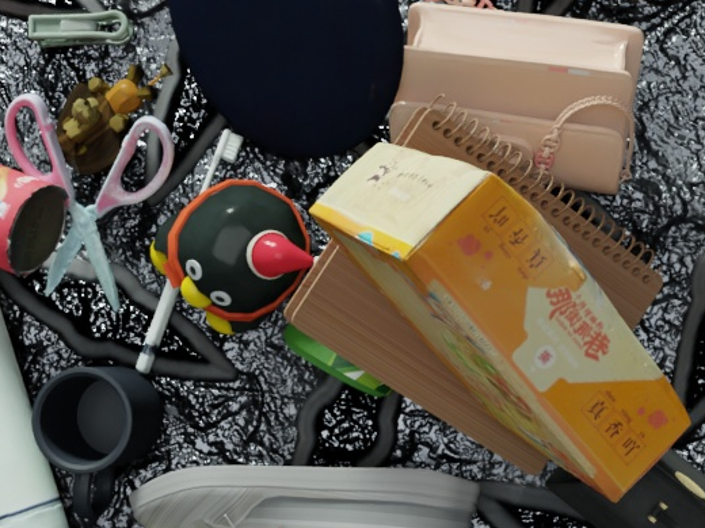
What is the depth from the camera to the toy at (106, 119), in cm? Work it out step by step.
Opposite edges: (136, 64), (70, 166)
Real size parallel to the image plane: about 8.7 cm
Apparent size = sqrt((136 - 70)^2 + (166 - 64)^2) = 121 px
Focal length: about 1240 px
Depth = focal length * real size / apparent size = 1240 * 8.7 / 121 = 89.2 cm
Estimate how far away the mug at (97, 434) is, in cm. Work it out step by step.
Opposite edges: (93, 366), (93, 521)
Real size parallel to the image plane: about 10.8 cm
Apparent size = 521 - 366 = 155 px
Depth = focal length * real size / apparent size = 1240 * 10.8 / 155 = 86.4 cm
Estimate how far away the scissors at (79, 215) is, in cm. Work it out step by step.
Opposite edges: (45, 102), (46, 293)
Real size parallel to the image plane: about 13.5 cm
Apparent size = sqrt((46 - 45)^2 + (293 - 102)^2) = 191 px
Depth = focal length * real size / apparent size = 1240 * 13.5 / 191 = 87.6 cm
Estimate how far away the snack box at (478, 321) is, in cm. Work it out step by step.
Opposite edges: (364, 153), (653, 465)
Real size parallel to the image plane: about 24.0 cm
Apparent size = sqrt((653 - 364)^2 + (465 - 153)^2) = 425 px
Depth = focal length * real size / apparent size = 1240 * 24.0 / 425 = 70.0 cm
